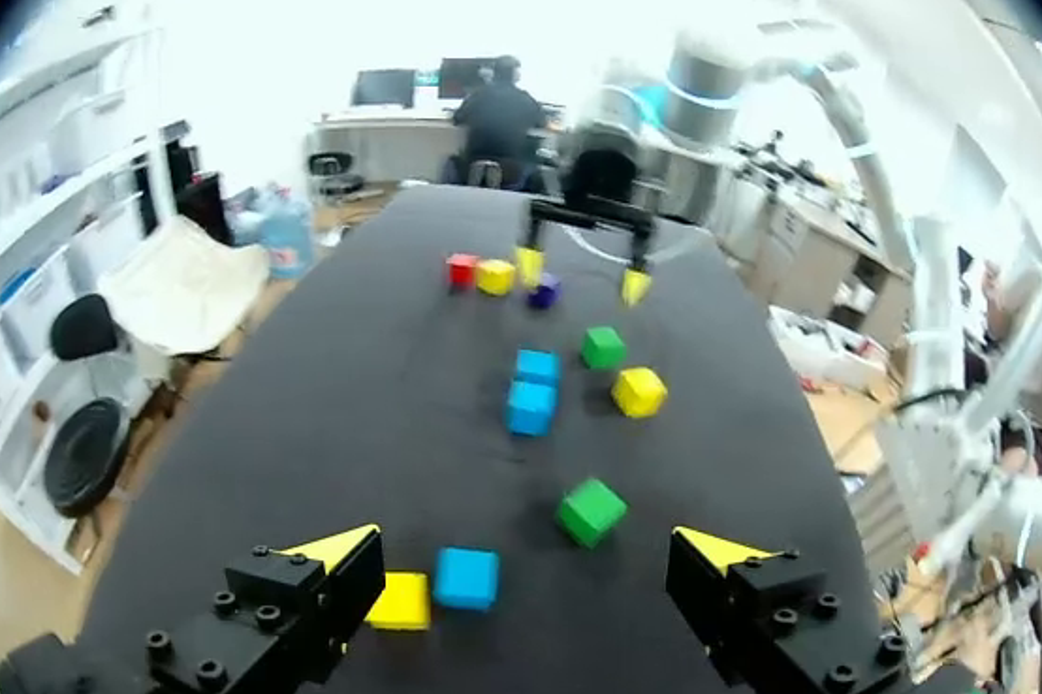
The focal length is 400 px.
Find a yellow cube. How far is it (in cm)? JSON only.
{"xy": [638, 390], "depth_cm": 33.9}
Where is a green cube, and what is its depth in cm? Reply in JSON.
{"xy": [591, 510], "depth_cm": 25.2}
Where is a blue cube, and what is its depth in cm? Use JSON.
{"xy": [465, 576], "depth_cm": 20.9}
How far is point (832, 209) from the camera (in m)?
2.014
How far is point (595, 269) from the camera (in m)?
0.561
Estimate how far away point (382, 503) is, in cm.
26.6
